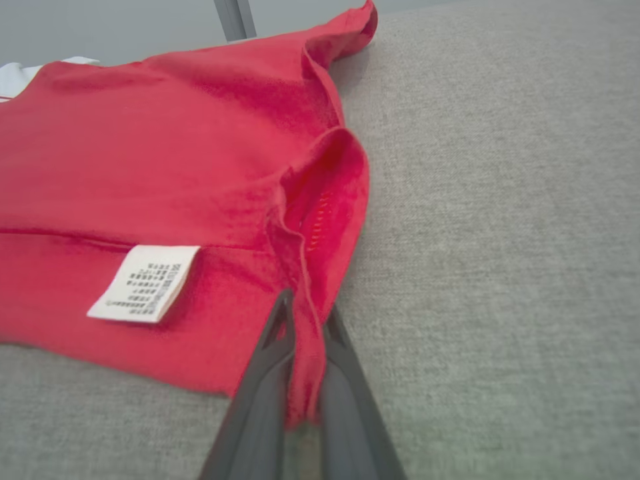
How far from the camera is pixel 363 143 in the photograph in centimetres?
15.2

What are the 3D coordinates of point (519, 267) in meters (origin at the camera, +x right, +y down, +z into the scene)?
(0.062, 0.009, 0.105)

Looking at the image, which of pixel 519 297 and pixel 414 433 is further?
pixel 519 297

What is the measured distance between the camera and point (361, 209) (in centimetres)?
11.3

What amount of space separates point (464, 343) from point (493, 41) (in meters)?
0.21

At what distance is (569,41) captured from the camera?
0.20 meters

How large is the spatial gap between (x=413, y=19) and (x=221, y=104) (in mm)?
176

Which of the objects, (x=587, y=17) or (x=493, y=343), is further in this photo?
(x=587, y=17)

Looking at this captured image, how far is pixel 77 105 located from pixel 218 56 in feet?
0.36

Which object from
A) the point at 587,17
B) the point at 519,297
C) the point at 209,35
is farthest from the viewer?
the point at 209,35

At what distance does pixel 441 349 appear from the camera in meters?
0.09

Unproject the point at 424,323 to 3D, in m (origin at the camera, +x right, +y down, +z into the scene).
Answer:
(0.030, 0.024, 0.096)

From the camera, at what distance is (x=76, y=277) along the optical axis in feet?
0.38

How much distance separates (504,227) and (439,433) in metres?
0.07

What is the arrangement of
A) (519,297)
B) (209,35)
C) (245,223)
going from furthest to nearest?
1. (209,35)
2. (245,223)
3. (519,297)

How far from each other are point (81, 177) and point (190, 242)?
9.1 centimetres

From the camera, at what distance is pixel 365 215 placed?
11.2cm

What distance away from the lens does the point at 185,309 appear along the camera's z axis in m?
0.10

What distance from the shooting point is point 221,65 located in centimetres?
19.9

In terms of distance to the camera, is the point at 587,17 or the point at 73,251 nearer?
the point at 73,251

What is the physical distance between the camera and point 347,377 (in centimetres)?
6.8

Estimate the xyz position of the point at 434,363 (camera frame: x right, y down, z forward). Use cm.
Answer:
(3.1, 3.4, 8.9)

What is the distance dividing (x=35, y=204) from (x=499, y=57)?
0.26 m
